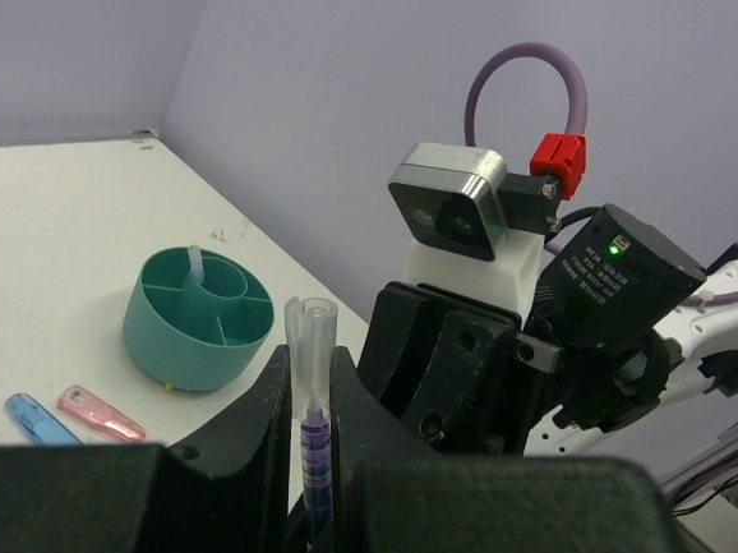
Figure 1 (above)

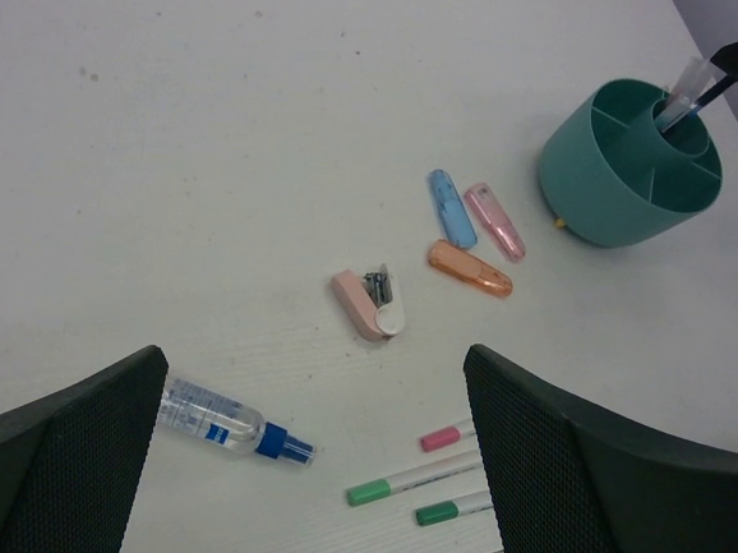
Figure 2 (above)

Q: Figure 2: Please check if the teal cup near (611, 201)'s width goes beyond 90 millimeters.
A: yes
